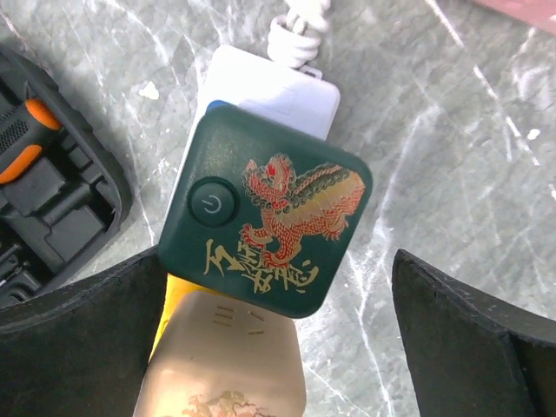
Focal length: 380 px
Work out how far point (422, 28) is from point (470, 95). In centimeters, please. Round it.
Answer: 5 cm
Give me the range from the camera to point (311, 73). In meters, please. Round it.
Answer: 0.24 m
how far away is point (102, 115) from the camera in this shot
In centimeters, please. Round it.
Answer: 26 cm
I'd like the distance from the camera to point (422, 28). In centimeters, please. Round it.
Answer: 24 cm
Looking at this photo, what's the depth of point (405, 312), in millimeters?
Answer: 127 mm
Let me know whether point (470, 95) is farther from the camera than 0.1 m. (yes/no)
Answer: Yes
